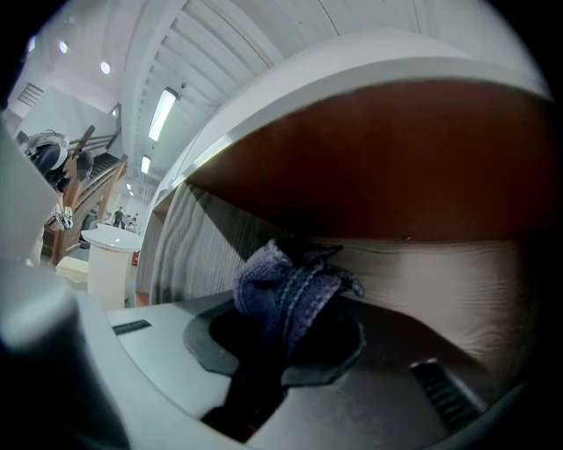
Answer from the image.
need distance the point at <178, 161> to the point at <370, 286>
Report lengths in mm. about 2440 mm
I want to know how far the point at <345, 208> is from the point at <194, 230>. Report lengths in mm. about 88 mm
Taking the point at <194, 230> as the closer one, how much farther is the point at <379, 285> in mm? about 32 mm
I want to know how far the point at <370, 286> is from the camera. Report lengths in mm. about 108 mm
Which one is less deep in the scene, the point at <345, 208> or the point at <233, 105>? the point at <345, 208>
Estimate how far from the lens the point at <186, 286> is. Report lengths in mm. about 65 mm
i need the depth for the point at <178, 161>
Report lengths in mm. about 1626 mm
